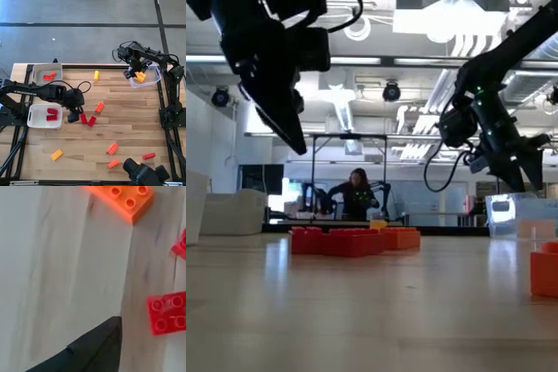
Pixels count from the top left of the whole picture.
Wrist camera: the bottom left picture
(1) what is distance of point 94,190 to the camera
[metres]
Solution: approximately 0.229 m
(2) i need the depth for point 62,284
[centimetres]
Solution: approximately 23.4 cm
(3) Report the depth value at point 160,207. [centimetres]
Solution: approximately 22.9 cm
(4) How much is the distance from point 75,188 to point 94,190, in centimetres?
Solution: approximately 2.4 cm
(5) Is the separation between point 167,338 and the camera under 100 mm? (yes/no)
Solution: no
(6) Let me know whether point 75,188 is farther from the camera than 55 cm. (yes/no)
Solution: no
